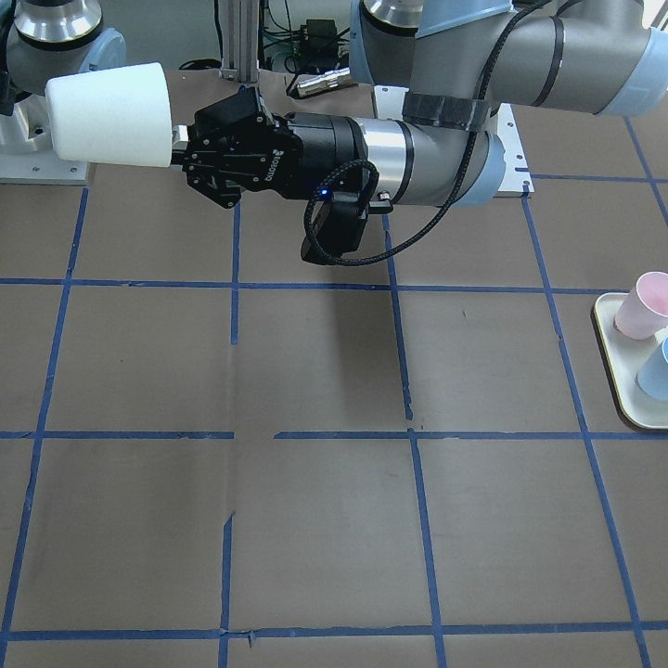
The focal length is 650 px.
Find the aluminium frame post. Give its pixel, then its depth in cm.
(240, 19), 109.2 cm
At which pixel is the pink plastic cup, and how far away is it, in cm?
(656, 299), 93.8 cm
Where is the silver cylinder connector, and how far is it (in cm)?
(334, 79), 117.7 cm
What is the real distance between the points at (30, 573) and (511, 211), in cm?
88.4
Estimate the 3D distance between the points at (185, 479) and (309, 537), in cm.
17.2
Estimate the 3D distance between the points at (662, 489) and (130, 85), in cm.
80.4
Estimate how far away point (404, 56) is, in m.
0.943
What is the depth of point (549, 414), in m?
0.889
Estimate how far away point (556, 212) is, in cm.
107.4
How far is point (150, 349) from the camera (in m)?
0.909
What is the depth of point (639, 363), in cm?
92.6
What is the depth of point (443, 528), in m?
0.804
